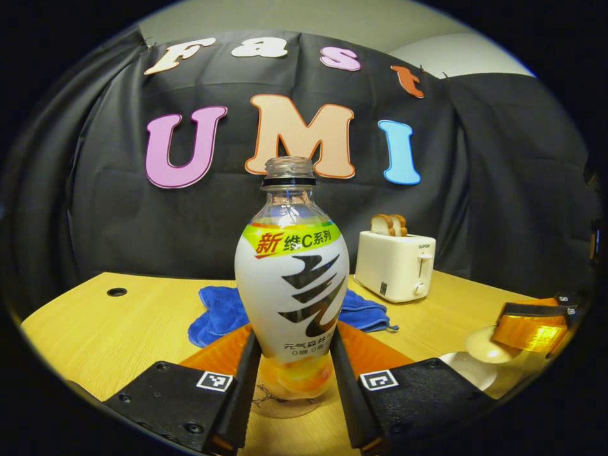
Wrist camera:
What's the distance to point (348, 342) from the camera position? I need it in mm.
Answer: About 103 millimetres from the camera.
How long would a straight line from point (391, 338) to point (351, 90) be? I need it in mm.
Answer: Close to 919 millimetres.
What margin of depth does point (391, 338) have over point (291, 227)? I need it in mm.
Answer: 180 millimetres.
Work out how far point (370, 187) is from the camera's viewpoint. I need it in mm.
Answer: That's 673 millimetres.
